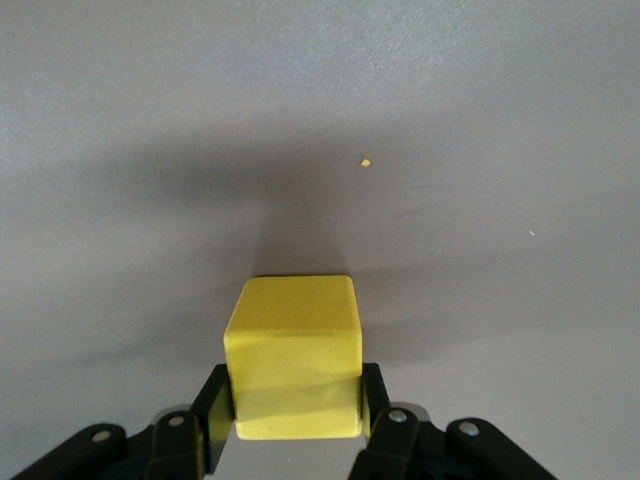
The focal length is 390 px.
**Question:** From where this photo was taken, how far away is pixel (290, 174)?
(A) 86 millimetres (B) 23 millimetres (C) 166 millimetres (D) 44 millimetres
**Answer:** C

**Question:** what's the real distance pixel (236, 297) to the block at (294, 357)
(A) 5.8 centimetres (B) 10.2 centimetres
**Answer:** A

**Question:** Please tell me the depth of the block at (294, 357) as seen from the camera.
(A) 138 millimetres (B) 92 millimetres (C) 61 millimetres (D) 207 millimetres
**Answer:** A

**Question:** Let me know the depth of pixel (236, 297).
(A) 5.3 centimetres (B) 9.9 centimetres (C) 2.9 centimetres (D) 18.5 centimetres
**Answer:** D

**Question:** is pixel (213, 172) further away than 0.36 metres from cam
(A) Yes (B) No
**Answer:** B

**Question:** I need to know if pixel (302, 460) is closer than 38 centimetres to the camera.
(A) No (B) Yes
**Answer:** B

